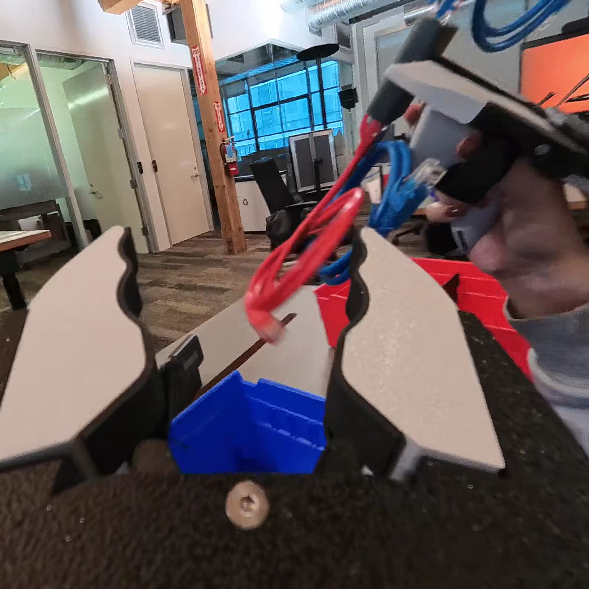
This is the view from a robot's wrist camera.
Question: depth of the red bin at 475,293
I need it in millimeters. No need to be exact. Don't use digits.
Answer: six hundred forty-eight millimetres

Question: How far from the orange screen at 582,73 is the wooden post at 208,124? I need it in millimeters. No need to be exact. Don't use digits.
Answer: four thousand four hundred seventy millimetres

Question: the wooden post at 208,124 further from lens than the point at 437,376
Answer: yep

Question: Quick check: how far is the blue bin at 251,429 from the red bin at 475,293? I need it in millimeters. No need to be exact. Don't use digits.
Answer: four hundred forty millimetres

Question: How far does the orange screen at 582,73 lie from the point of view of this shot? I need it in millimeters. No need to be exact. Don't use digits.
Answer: four thousand five hundred sixty-two millimetres

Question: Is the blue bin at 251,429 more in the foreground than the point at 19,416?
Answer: nope

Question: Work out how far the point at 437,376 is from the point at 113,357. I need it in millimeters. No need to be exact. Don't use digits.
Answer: sixty-six millimetres

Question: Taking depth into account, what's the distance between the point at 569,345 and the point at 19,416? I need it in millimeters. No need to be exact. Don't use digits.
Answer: three hundred six millimetres

